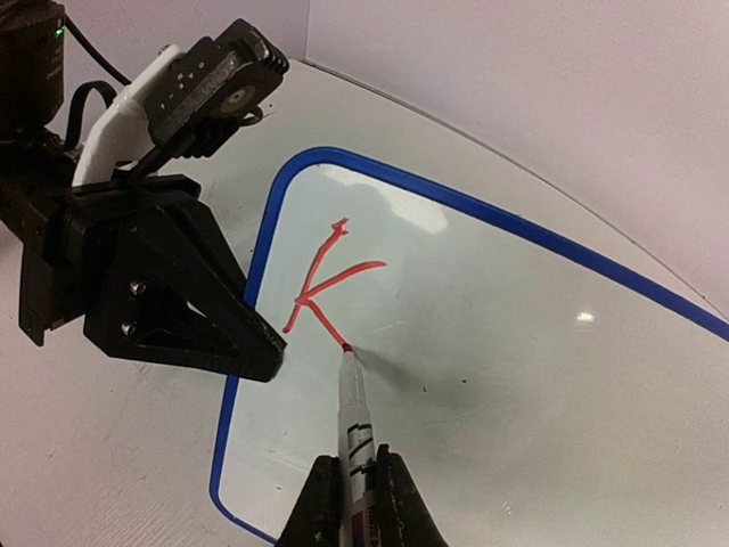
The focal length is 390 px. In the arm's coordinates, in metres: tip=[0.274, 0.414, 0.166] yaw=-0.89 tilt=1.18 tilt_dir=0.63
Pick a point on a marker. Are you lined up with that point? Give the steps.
Marker: pixel (354, 411)
Where the gripper would land if lowered straight down: (365, 470)
Offset right in the picture ≈ -0.003 m
Offset up in the picture ≈ 0.018 m
Picture right, in the arm's axes = (cos(yaw), sin(yaw)) = (cos(-0.89), sin(-0.89)) = (0.629, -0.777)
Picture up, in the arm's axes = (-sin(yaw), cos(yaw)) = (0.777, 0.629)
Move = offset right · picture right + offset up · picture up = -0.003 · (0.629, -0.777) + 0.018 · (0.777, 0.629) = (0.012, 0.014) m
New position = tip + move = (0.274, 0.414) + (0.012, 0.014) = (0.286, 0.428) m
Distance to move = √(0.012² + 0.014²) = 0.018 m
Lined up (within 0.02 m)? 0.018 < 0.02, so yes
